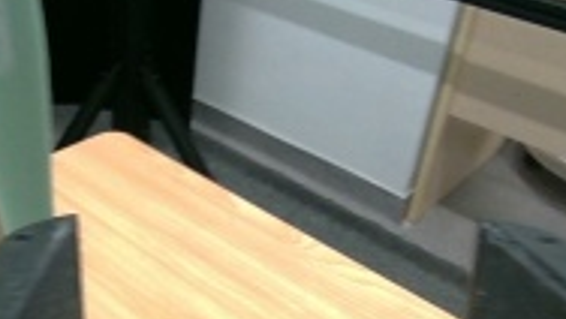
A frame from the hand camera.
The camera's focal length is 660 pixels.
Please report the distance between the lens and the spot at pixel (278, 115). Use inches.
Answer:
That's 74.2 in.
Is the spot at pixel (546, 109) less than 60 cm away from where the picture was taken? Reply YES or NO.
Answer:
NO.
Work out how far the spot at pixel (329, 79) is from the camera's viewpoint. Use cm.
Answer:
That's 173.8 cm.
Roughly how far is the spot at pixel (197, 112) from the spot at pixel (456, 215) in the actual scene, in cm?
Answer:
That's roughly 84.1 cm.
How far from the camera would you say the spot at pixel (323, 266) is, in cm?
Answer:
Maybe 62.7 cm.
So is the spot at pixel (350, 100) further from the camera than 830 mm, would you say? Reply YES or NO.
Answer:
YES.
